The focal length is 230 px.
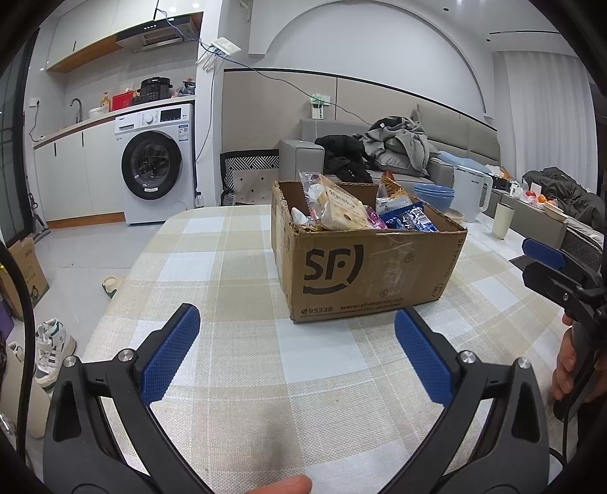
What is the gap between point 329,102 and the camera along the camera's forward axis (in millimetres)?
2430

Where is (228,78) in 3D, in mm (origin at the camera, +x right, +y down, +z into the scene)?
(-778, -1828, 2121)

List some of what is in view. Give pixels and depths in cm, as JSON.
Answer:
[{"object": "checked tablecloth", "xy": [228, 266], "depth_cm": 40.2}]

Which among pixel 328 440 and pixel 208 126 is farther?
pixel 208 126

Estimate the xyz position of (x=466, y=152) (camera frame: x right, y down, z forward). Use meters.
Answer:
(2.718, -1.407, 2.851)

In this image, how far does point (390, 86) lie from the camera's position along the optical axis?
241.9 cm

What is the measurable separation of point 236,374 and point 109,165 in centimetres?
257.1

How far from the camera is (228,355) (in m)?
0.234

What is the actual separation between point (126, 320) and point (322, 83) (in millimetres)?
2895

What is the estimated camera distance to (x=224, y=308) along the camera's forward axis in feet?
1.002

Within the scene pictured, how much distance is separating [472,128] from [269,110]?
3.302 metres

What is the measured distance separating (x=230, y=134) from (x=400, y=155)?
74.34 inches

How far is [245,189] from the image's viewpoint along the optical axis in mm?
2676

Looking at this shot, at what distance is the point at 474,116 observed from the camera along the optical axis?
2.734m

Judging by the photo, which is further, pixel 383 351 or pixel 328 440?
pixel 383 351

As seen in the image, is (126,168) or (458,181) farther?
(126,168)

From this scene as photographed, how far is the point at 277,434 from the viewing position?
154 millimetres

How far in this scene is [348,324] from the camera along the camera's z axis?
0.940ft
